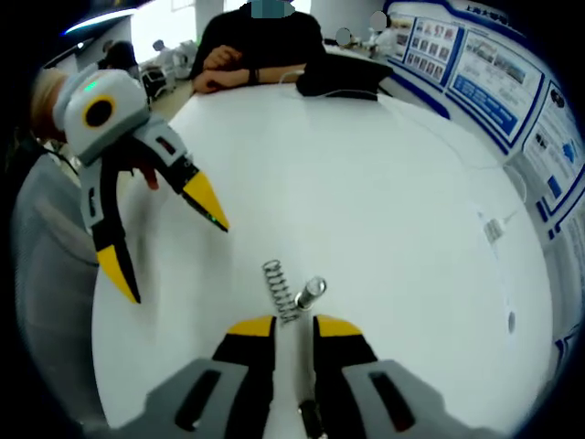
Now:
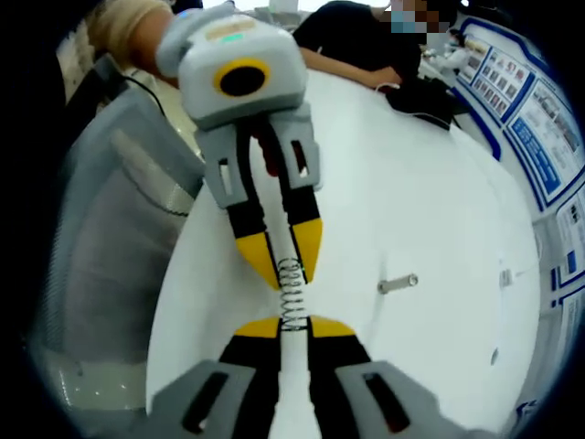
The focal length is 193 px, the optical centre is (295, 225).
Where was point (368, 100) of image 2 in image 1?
[274, 95]
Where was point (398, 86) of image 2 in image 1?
[303, 71]
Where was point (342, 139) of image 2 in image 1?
[236, 142]
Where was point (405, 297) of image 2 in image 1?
[344, 307]
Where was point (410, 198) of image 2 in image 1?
[327, 177]
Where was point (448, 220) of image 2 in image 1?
[391, 189]
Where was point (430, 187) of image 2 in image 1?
[357, 158]
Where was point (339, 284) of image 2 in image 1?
[236, 311]
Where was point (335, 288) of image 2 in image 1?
[232, 316]
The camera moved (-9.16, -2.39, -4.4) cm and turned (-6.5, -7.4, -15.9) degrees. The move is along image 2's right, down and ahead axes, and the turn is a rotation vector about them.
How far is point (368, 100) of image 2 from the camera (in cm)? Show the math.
Same point in image 1: (274, 95)
Lens distortion: too large to triangulate
Depth by eye ≈ 37.1 cm
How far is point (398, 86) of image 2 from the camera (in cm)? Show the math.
Same point in image 1: (303, 71)
Lens distortion: too large to triangulate
Depth by eye ≈ 32.1 cm
